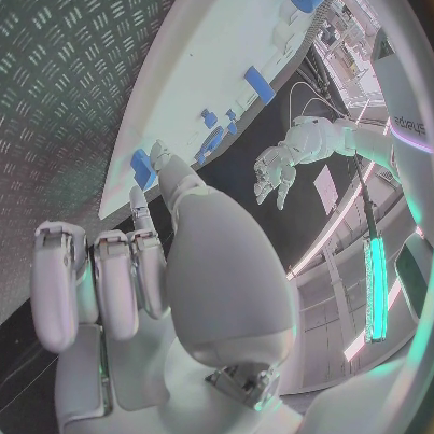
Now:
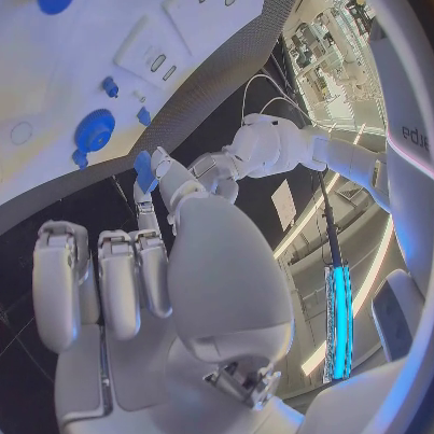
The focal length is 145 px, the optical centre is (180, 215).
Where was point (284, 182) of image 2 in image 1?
[325, 168]
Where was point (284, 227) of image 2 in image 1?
[327, 212]
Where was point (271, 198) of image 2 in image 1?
[314, 184]
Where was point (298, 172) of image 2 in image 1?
[335, 159]
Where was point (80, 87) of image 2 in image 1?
[221, 113]
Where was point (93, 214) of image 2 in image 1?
[160, 209]
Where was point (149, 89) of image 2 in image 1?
[238, 110]
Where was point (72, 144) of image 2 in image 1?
[199, 146]
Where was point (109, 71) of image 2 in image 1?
[232, 104]
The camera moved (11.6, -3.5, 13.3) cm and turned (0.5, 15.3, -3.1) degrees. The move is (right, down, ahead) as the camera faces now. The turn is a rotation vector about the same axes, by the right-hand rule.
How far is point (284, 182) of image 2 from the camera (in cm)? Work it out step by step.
In image 1: (325, 168)
Lens distortion: too large to triangulate
Estimated depth ≈ 103.8 cm
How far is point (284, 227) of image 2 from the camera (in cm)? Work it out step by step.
In image 1: (327, 212)
Lens distortion: too large to triangulate
Estimated depth ≈ 106.8 cm
